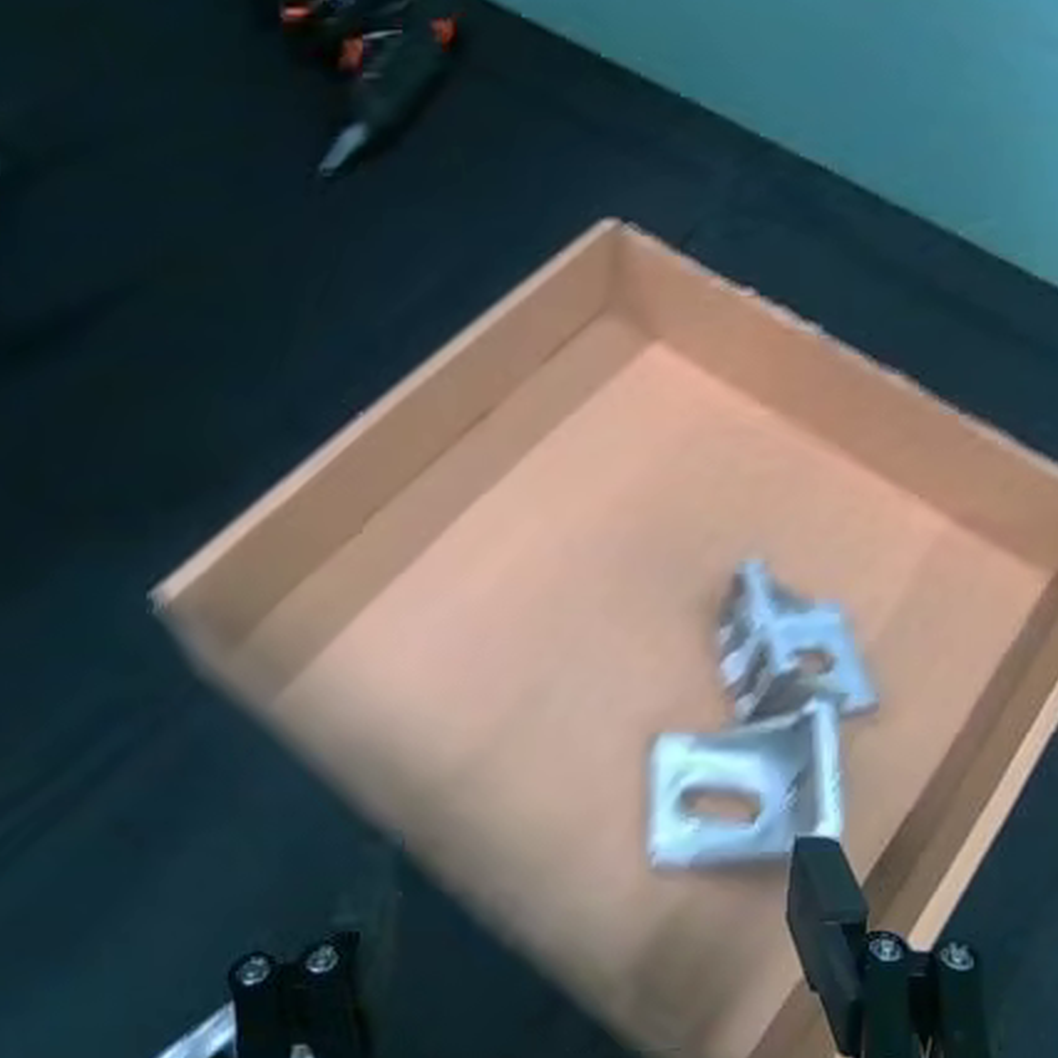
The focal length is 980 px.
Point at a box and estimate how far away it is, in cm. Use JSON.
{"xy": [468, 602], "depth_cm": 30.1}
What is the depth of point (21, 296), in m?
0.367
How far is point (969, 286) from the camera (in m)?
0.388
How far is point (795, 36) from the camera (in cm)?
69.6
